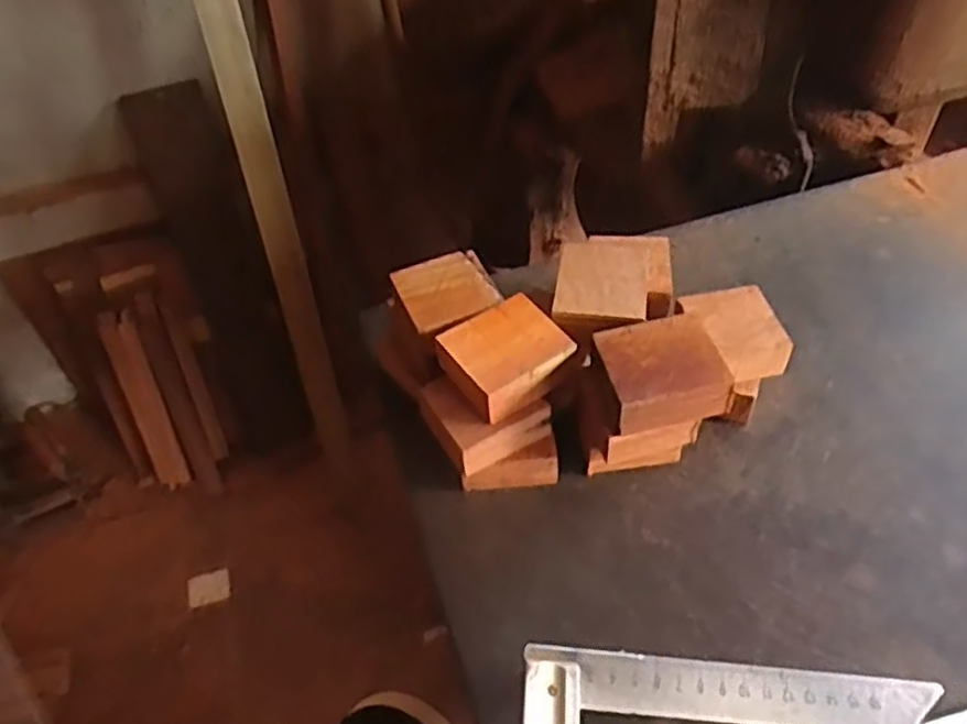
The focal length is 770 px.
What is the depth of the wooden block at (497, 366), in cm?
44.9
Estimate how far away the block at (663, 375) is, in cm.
43.6
